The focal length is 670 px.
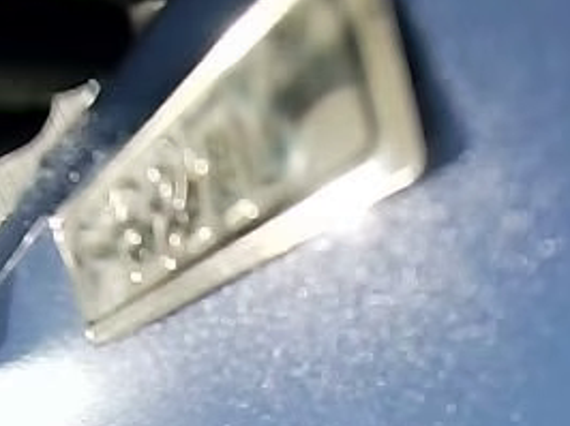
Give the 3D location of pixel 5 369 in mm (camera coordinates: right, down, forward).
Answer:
(-58, 32, 136)

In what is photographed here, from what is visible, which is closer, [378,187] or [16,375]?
[378,187]

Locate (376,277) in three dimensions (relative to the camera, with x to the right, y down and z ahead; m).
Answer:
(0.010, 0.007, 0.075)

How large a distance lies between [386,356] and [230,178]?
28mm

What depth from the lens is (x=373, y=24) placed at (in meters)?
0.071

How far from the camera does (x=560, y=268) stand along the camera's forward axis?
62mm

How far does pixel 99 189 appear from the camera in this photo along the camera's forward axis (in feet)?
0.298

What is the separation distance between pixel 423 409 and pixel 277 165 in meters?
0.032

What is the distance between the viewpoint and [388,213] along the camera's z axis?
0.072m

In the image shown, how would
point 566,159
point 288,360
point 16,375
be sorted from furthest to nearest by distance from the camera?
point 16,375
point 288,360
point 566,159

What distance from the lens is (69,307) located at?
114 millimetres

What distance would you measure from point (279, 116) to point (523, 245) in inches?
1.13

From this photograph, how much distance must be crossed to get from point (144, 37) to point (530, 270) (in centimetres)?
4.6

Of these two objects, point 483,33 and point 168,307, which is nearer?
point 483,33

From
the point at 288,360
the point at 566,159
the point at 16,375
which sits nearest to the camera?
the point at 566,159

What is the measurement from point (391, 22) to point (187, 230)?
0.036 m

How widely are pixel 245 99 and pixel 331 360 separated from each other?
3.2 centimetres

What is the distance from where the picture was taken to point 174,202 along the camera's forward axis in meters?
0.088

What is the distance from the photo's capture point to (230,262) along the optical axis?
8.5cm

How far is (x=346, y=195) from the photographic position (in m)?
0.074

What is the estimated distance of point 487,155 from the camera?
6.5 centimetres

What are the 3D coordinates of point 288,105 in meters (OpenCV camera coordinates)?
(0.000, -0.011, 0.075)
